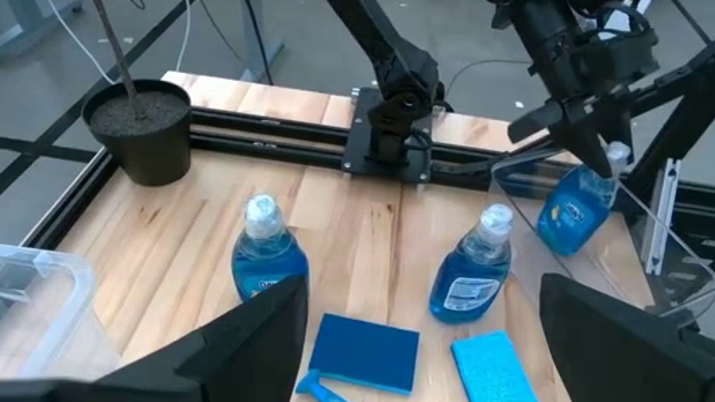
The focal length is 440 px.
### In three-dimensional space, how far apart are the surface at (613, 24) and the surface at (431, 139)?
26.9 cm or so.

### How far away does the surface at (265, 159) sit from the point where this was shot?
Estimated at 65.0 cm.

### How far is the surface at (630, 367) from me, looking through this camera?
6.8 cm.

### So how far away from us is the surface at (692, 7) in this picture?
Roughly 354.6 cm from the viewpoint.

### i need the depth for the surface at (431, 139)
It's roughly 64.0 cm from the lens.

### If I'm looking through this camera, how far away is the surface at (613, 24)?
About 44.4 cm from the camera.

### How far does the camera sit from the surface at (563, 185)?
Depth: 52.0 cm.

